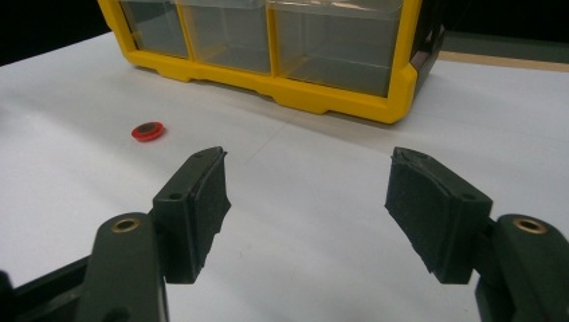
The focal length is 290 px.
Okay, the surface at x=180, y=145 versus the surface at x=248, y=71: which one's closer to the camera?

The surface at x=180, y=145.

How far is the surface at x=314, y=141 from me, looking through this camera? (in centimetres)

25.4 cm.

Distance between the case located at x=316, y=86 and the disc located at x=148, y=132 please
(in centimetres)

16.4 cm.

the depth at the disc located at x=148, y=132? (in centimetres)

27.3 cm.

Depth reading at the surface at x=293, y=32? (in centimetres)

26.2 cm.

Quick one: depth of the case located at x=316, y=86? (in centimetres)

27.8 cm.

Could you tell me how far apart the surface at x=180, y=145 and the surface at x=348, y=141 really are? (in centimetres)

14.9 cm.

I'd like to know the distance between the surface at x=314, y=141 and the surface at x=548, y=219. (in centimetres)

16.3 cm.

